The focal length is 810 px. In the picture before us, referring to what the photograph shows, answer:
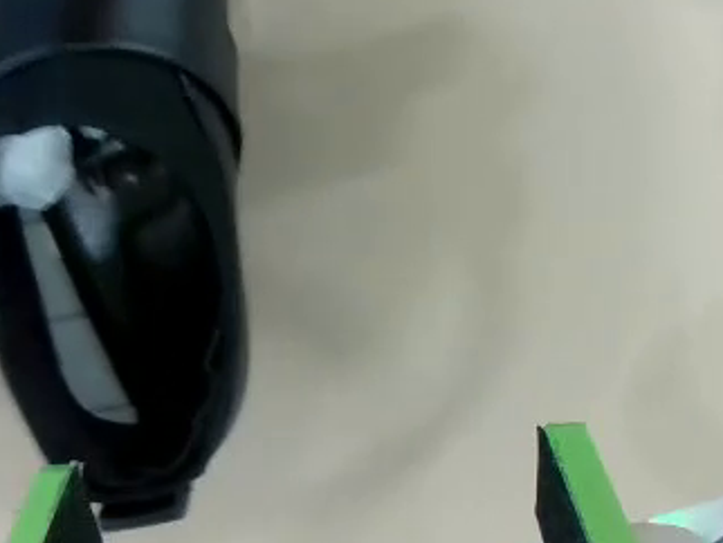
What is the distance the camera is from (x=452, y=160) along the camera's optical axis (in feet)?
0.925

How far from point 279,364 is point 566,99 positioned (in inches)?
5.59

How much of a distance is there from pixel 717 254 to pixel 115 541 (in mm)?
275

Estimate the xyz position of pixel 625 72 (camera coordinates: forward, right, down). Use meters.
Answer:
(0.282, 0.097, -0.072)

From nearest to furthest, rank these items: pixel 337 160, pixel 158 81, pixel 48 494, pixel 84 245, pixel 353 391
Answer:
1. pixel 48 494
2. pixel 158 81
3. pixel 84 245
4. pixel 337 160
5. pixel 353 391

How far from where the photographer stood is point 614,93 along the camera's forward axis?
0.284 m

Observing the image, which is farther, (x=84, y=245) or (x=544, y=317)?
(x=544, y=317)

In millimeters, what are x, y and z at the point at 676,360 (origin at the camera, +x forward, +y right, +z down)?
(333, 136, 39)

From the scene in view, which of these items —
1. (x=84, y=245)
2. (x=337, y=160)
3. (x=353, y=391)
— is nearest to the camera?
(x=84, y=245)

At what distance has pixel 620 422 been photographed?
0.339 meters

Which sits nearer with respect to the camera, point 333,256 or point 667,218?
point 333,256

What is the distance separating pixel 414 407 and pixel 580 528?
0.678ft

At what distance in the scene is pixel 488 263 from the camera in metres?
0.299

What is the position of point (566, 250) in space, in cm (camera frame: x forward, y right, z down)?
(30.3, 7.8, -0.8)

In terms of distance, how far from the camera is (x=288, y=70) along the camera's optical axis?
0.852 ft

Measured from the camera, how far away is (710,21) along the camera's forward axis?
0.924ft

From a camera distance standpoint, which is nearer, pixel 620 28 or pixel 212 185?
pixel 212 185

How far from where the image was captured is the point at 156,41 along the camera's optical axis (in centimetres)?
16.8

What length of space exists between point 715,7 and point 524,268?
0.125 metres

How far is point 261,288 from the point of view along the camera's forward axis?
28.5 centimetres

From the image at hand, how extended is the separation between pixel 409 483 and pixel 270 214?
0.425ft

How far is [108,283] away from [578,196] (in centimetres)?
17.8

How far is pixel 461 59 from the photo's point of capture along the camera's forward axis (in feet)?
0.884
